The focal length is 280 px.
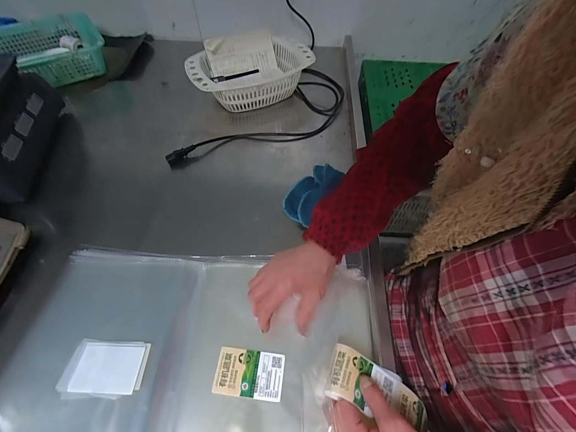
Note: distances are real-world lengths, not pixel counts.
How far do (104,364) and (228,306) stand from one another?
175 mm

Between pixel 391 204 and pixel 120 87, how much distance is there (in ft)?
2.707

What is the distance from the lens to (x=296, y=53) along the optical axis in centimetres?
72.6

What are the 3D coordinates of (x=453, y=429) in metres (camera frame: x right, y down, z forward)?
(0.216, 0.281, 0.361)

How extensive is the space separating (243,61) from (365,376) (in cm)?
76.2

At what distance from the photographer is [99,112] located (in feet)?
2.424

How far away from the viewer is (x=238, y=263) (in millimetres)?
454

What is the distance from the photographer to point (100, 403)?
0.348 meters

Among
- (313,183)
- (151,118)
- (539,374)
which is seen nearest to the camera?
(539,374)

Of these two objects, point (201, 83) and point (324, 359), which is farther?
point (201, 83)

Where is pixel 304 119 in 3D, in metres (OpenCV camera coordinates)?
(0.041, -0.242, 0.692)

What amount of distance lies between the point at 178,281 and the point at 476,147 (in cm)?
42.2

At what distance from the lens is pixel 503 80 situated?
0.188 metres

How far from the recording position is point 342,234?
1.143ft

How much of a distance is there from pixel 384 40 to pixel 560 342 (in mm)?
1031

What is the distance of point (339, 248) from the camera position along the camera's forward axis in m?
0.354

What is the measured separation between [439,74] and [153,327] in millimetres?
490

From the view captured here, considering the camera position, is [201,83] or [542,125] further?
[201,83]

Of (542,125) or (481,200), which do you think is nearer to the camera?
(542,125)

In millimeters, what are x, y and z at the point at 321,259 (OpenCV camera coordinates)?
(41, 55, 343)

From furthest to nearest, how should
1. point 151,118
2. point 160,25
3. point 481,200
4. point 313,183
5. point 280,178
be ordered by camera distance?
point 160,25 > point 151,118 > point 280,178 > point 313,183 > point 481,200

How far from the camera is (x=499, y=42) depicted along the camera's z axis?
22.6 cm

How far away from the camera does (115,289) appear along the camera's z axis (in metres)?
0.440
